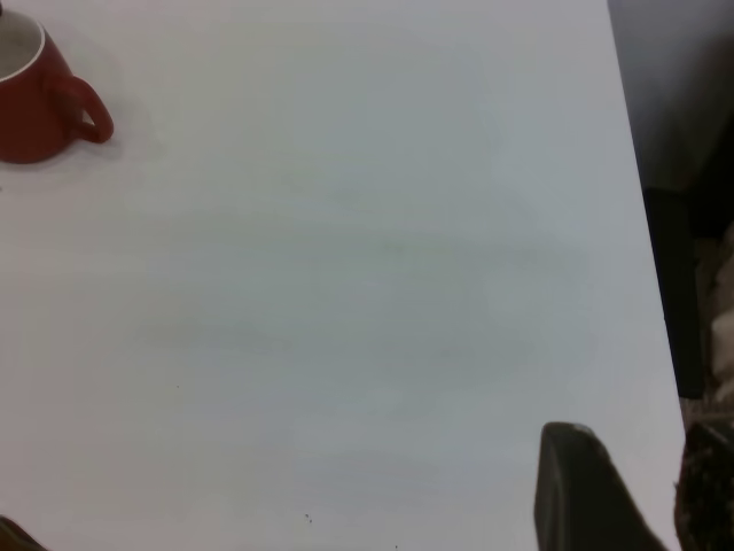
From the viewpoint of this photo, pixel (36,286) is 0.496m away.
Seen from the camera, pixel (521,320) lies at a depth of 0.500m.
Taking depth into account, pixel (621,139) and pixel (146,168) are 0.388m apart.
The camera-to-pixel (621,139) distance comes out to 0.586m.
